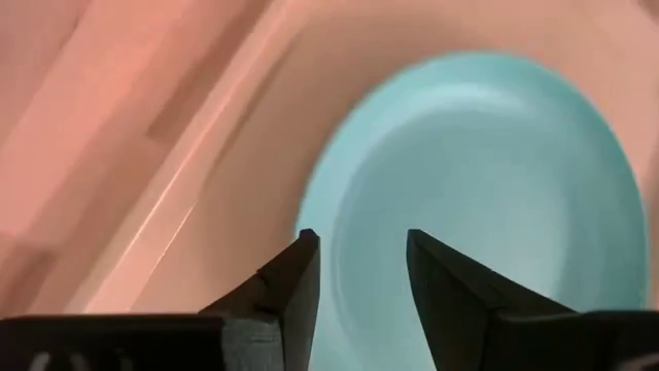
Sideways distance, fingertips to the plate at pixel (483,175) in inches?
3.6 in to the right
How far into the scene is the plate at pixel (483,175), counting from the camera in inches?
~9.0 in
